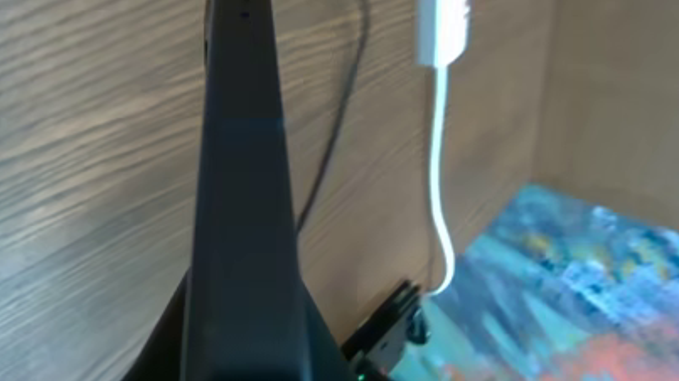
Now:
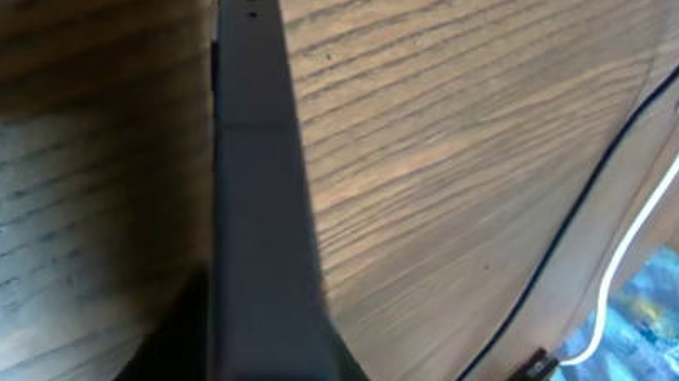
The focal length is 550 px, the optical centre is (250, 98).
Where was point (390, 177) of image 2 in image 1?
[92, 125]
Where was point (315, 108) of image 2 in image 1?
[0, 86]
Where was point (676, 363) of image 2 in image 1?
[572, 282]
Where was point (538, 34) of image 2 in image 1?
[181, 24]
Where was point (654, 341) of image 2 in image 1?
[552, 268]
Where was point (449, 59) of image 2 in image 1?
[101, 48]
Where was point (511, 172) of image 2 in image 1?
hidden
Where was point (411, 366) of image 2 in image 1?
hidden
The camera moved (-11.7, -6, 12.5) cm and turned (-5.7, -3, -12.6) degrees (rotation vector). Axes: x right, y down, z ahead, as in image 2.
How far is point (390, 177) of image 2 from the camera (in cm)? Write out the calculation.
Match in image 1: (92, 125)
Lens distortion: small
Without the rotation = (92, 125) rotated by (5.7, 3, 12.6) degrees = (126, 39)
Parallax in x = 126 - 390 = -264 px
Pixels from centre = 126 - 250 = -124 px
Depth = (focal length * move right - pixels from centre * move ahead) / parallax = (550 * (-11.7) - (-124) * 12.5) / (-264) = (-6435 - (-1550)) / (-264) = -4885 / (-264) = 18.5 cm
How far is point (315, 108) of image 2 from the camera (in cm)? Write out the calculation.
Match in image 1: (0, 86)
Lens distortion: small
Without the rotation = (0, 86) rotated by (5.7, 3, 12.6) degrees = (45, -19)
Parallax in x = 45 - 315 = -270 px
Pixels from centre = 45 - 250 = -205 px
Depth = (focal length * move right - pixels from centre * move ahead) / parallax = (550 * (-11.7) - (-205) * 12.5) / (-270) = (-6435 - (-2562.5)) / (-270) = -3872.5 / (-270) = 14.3 cm
